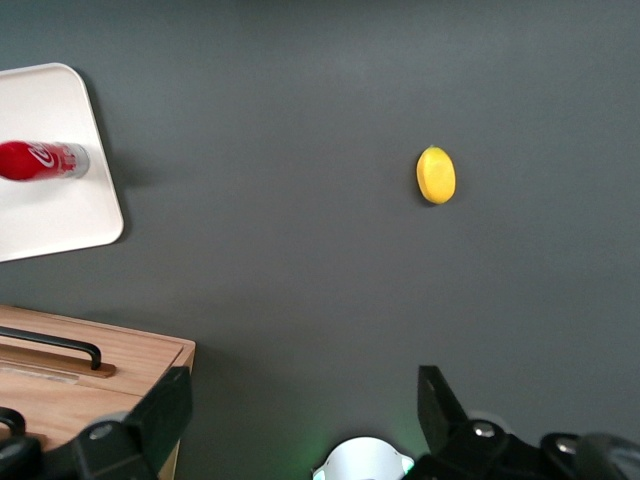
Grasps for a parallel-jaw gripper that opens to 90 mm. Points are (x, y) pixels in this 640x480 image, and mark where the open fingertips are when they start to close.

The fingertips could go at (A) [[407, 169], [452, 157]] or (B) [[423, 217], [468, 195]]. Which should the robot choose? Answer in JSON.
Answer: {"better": "A", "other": "slips"}

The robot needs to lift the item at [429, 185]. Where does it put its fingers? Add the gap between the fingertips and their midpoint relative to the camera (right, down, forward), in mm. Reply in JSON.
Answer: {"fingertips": [[406, 180], [457, 170]], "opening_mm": 79, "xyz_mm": [163, -98, 583]}

